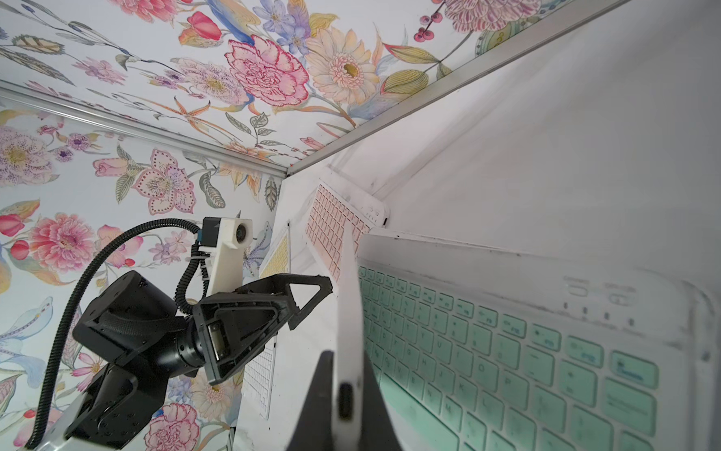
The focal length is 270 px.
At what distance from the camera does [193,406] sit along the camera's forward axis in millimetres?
753

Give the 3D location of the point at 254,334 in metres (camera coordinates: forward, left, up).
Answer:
(0.232, 0.092, -0.087)

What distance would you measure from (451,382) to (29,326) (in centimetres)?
91.1

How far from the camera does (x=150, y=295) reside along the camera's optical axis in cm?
26.7

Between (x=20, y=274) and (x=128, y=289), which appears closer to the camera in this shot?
(x=128, y=289)

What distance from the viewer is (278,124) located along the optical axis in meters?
0.553

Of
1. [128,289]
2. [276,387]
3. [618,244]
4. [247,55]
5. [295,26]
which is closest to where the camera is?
[618,244]

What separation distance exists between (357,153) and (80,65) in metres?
0.506

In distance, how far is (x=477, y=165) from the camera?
24.6cm

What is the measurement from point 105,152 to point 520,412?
2.993ft

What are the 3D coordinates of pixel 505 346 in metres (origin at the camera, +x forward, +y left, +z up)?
(0.164, -0.081, -0.064)

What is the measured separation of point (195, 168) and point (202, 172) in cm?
2.0

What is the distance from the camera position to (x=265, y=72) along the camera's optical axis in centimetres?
38.8

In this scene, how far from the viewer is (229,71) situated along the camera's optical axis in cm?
39.8

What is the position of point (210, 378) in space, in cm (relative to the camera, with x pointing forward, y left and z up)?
(21.7, 12.2, -11.5)

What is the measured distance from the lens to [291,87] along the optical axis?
41.0cm

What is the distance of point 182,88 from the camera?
0.463 metres

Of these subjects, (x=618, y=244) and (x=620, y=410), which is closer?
(x=620, y=410)

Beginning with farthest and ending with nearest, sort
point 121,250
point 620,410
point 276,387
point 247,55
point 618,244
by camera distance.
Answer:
point 121,250 → point 276,387 → point 247,55 → point 618,244 → point 620,410

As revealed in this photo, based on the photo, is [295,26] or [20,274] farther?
[20,274]

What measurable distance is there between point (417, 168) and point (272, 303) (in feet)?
0.662

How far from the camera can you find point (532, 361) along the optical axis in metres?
0.152

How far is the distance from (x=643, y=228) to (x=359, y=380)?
174 mm
